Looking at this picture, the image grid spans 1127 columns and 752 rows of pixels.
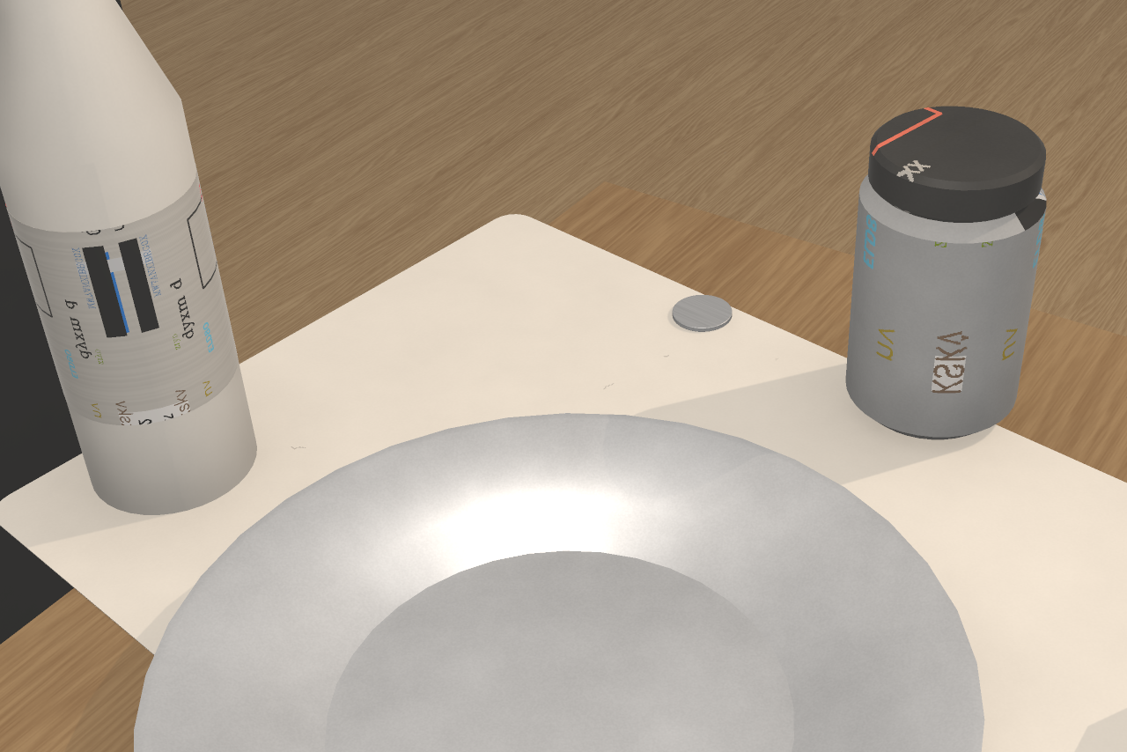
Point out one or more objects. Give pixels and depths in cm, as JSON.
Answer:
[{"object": "coin", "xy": [702, 313], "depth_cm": 61.4}]

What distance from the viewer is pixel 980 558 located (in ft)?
1.627

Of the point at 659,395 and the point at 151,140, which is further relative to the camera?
the point at 659,395

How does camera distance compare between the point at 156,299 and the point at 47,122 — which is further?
the point at 156,299

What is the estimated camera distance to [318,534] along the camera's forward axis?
497 mm

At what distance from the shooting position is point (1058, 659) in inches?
18.10

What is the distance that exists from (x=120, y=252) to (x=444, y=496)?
0.131 m

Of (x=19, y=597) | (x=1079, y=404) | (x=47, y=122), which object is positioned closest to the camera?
(x=47, y=122)

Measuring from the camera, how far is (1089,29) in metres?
2.421

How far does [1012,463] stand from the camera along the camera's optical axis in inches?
20.98

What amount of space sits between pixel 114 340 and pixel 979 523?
0.948 ft

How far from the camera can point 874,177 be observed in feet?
1.652

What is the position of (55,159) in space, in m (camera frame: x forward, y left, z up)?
(0.452, 0.150, 0.064)

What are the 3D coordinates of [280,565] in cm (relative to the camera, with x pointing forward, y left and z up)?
(48.6, 9.0, -6.0)

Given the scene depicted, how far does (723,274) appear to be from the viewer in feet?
2.100

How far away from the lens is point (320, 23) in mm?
2597

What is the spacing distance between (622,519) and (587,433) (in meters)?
0.036

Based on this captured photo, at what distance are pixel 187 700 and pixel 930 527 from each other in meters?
0.244
